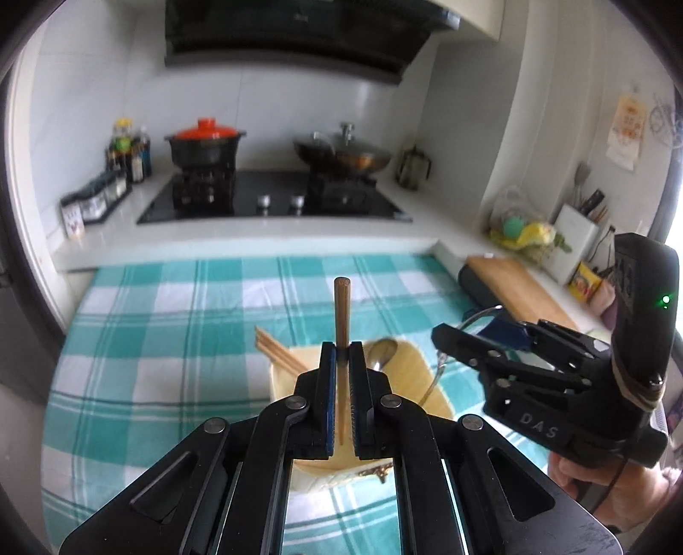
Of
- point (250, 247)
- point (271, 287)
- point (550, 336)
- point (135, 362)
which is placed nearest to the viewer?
point (550, 336)

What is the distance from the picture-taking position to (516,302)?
48.0 cm

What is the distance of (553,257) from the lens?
685 mm

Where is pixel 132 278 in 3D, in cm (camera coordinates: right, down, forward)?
(-43.2, -1.0, 42.7)

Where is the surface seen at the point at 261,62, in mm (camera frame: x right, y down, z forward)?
(-280, -789, 665)

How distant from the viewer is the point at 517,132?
2.048 ft

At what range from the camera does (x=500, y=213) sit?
0.738 metres

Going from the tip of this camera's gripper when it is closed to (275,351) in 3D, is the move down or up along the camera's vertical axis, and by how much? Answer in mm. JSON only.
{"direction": "down", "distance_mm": 30}

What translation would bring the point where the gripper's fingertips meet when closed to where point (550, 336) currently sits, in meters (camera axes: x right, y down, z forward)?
(0.150, 0.003, 0.009)

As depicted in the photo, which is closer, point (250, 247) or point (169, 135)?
point (250, 247)

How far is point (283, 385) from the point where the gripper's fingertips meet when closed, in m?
0.127

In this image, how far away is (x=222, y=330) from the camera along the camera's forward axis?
0.396 m

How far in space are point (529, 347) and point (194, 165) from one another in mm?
792

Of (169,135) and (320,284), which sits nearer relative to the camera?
(320,284)

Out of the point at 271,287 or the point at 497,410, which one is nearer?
the point at 497,410

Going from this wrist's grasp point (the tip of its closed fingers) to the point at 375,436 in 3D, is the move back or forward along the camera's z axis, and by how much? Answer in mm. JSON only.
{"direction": "back", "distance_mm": 63}

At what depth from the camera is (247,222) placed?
57.6cm

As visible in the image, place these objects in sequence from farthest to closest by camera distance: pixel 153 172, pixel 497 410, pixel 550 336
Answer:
pixel 153 172 → pixel 550 336 → pixel 497 410

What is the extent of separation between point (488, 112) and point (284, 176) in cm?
77.2

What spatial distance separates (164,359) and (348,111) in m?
1.047

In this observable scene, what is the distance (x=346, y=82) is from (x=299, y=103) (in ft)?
0.691

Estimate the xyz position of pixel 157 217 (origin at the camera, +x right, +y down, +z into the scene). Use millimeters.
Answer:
(-449, -161, 525)

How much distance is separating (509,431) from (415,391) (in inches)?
9.51

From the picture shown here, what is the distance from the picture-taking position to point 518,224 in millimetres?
679

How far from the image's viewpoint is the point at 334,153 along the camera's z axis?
627 millimetres

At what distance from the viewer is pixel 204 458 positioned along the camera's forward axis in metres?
0.049

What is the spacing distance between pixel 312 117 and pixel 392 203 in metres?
0.483
